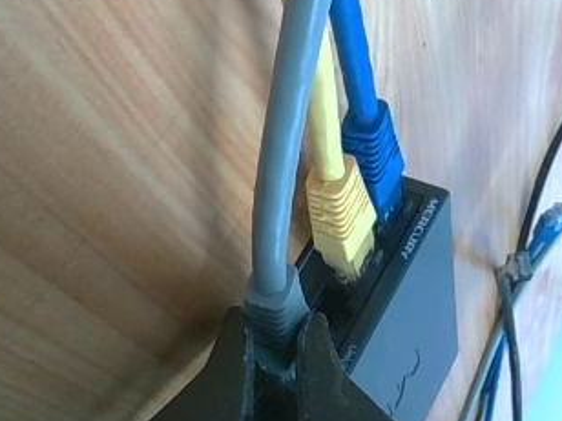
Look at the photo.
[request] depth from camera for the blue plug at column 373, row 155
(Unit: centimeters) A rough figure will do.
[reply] 15 centimeters
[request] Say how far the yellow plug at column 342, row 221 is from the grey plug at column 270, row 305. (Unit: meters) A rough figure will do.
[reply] 0.03 meters
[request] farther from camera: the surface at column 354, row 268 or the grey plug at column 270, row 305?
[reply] the surface at column 354, row 268
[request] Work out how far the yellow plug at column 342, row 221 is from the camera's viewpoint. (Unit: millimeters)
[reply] 145 millimeters
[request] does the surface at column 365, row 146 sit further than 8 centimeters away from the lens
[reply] yes
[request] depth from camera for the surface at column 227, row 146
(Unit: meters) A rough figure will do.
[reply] 0.13 meters
